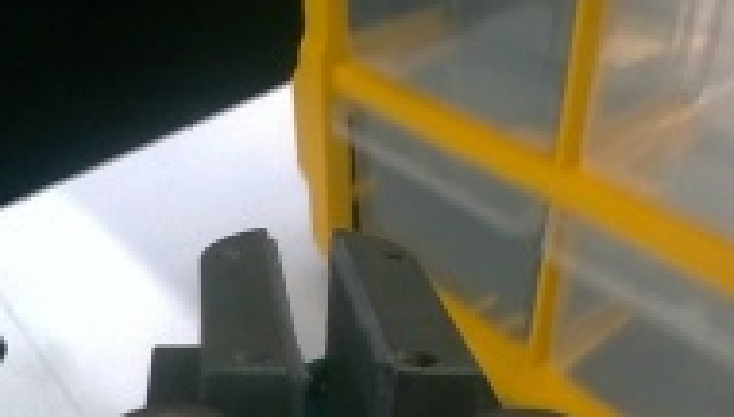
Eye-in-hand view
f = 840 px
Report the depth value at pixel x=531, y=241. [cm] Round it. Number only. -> 33
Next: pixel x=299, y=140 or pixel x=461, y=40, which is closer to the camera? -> pixel x=461, y=40
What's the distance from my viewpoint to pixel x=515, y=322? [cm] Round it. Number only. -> 37
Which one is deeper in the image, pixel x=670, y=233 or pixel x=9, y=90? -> pixel x=9, y=90
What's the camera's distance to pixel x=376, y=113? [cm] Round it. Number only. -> 37
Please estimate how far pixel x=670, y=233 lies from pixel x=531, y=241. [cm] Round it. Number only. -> 6
